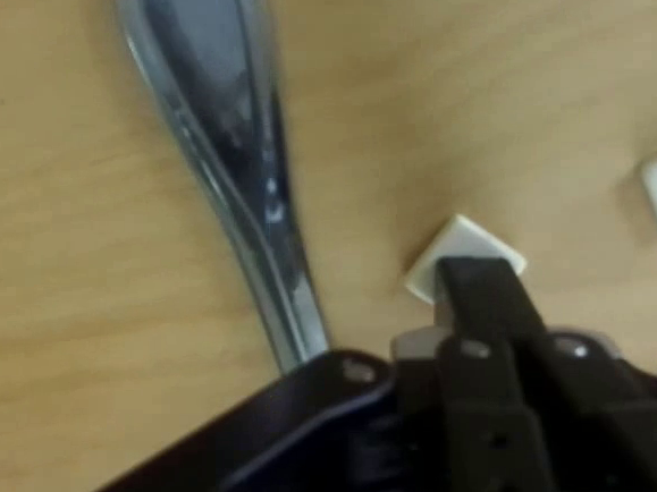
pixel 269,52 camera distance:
0.148 m.
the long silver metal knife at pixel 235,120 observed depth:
0.151 m.
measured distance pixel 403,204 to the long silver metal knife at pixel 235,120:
0.039 m.
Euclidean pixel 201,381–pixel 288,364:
0.020 m.
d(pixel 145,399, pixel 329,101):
0.076 m.
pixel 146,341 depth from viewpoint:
0.175 m.
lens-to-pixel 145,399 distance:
0.181 m.
